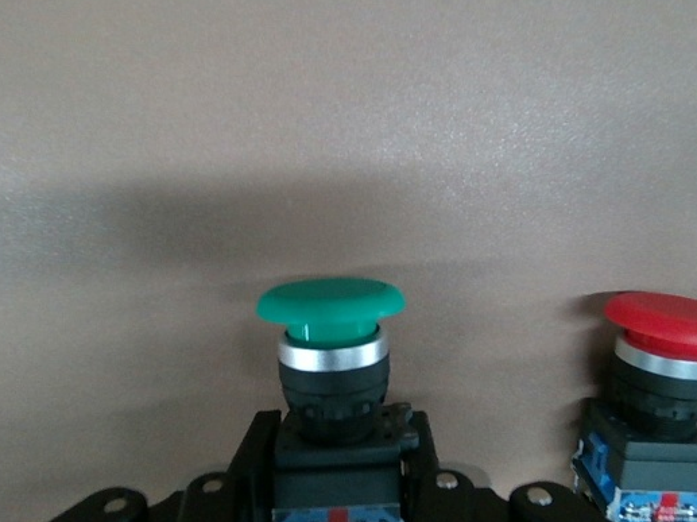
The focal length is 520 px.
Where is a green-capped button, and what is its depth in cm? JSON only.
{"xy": [328, 313], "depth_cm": 12.7}
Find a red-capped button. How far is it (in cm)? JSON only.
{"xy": [673, 327], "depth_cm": 14.5}
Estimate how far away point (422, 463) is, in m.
0.127
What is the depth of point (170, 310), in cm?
16.7
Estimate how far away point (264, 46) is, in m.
0.157
